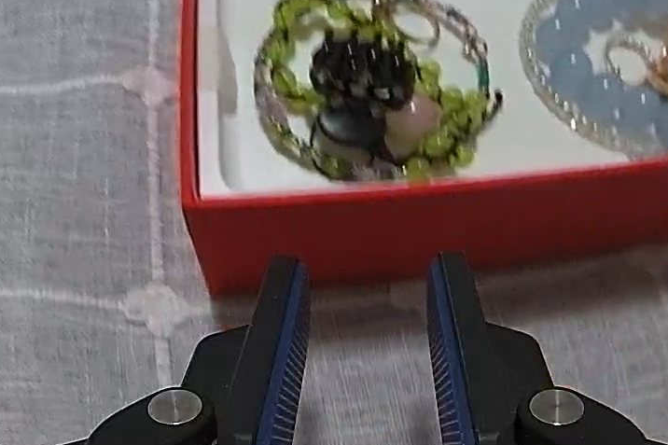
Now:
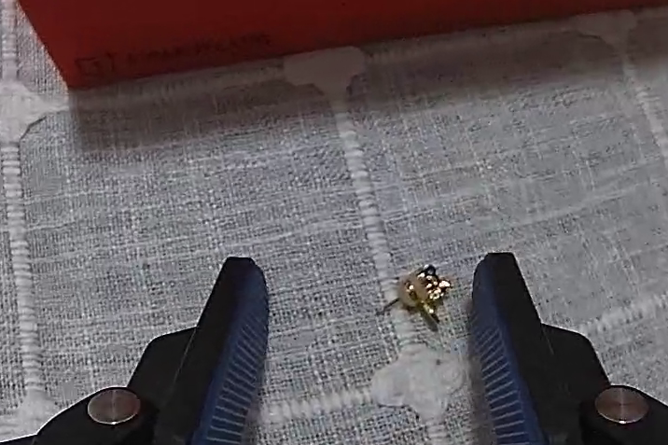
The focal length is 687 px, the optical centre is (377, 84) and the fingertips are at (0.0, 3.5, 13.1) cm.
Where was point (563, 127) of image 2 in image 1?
[608, 344]
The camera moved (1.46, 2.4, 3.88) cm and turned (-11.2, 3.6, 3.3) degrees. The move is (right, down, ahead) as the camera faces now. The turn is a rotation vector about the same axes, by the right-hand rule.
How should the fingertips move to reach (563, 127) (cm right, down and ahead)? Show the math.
Same point in image 1: (608, 344)
Lens distortion: too large to triangulate
Depth ≈ 14.8 cm
Right of the camera = (x − centre x) × depth ÷ focal length = (563 − 377) × 14.8 ÷ 687 = 4.0 cm
Down from the camera = (y − centre y) × depth ÷ focal length = (127 − 84) × 14.8 ÷ 687 = 0.9 cm
From the fingertips = (right, down, depth) − fingertips = (4.0, 0.9, 14.8) − (0.0, 3.5, 13.1) = (4.0, -2.6, 1.7) cm
Would closing now pinch that exact spot? no
